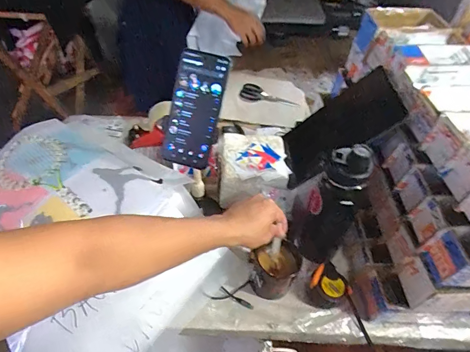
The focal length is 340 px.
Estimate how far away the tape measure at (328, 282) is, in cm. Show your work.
Edges: (328, 262), (328, 309)
Physical size across the view ≈ 8.9 cm
Size in pixels = 309 - 262 = 47 px
Distance = focal length * physical size / size in pixels = 340 * 8.9 / 47 = 64.4 cm
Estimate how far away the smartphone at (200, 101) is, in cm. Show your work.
Edges: (207, 52), (184, 165)
Physical size across the view ≈ 17.5 cm
Size in pixels = sqrt((207 - 184)^2 + (165 - 52)^2) = 115 px
Distance = focal length * physical size / size in pixels = 340 * 17.5 / 115 = 51.7 cm
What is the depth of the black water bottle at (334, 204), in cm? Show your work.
Edges: (356, 144), (309, 261)
Physical size across the view ≈ 23.8 cm
Size in pixels = sqrt((356 - 309)^2 + (261 - 144)^2) = 126 px
Distance = focal length * physical size / size in pixels = 340 * 23.8 / 126 = 64.2 cm
